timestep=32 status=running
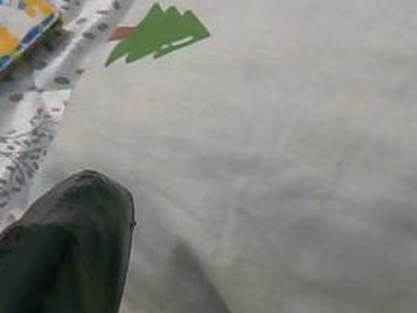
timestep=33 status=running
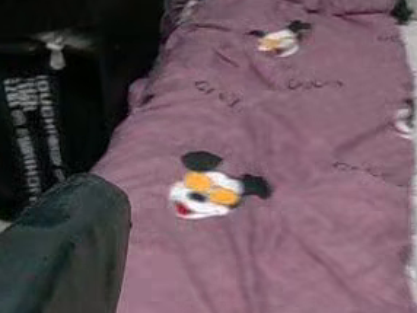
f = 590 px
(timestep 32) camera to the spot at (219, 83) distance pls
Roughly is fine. 223 millimeters.
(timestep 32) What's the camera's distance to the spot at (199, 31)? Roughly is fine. 244 millimeters.
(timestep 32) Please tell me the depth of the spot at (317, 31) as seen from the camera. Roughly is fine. 226 millimeters.
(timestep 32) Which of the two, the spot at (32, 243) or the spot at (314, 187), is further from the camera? The spot at (314, 187).
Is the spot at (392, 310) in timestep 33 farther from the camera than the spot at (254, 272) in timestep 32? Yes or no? Yes.
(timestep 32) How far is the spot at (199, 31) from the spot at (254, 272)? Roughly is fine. 102 millimeters.
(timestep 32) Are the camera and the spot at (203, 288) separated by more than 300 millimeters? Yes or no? No.
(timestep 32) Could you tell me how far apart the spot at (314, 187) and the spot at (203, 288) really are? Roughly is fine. 56 millimeters.
